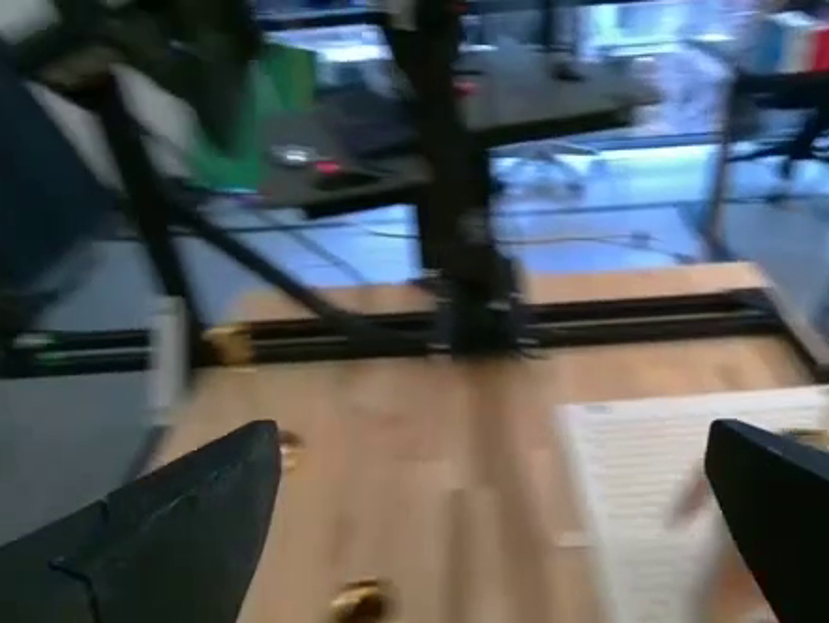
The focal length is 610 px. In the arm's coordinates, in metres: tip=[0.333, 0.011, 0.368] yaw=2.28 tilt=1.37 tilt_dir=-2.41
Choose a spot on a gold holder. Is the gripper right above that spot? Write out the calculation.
Gold holder: at (359, 608)
Where the gripper would land: below the image
Gap right in the image ≈ -0.073 m
Gap up in the image ≈ 0.096 m
Image right, in the arm's axes = (cos(yaw), sin(yaw)) = (cos(2.28), sin(2.28)) = (-0.651, 0.759)
Image up, in the arm's axes = (-sin(yaw), cos(yaw)) = (-0.759, -0.651)
Move = gap right × image right + gap up × image up = -0.073 × (-0.651, 0.759) + 0.096 × (-0.759, -0.651) = (-0.025, -0.118) m
Target = tip + move = (0.333, 0.011) + (-0.025, -0.118) = (0.308, -0.107) m
Length of the move = √((-0.025)² + (-0.118)²) = 0.121 m
Lined up (within 0.02 m)? 0.121 ≥ 0.02, so no
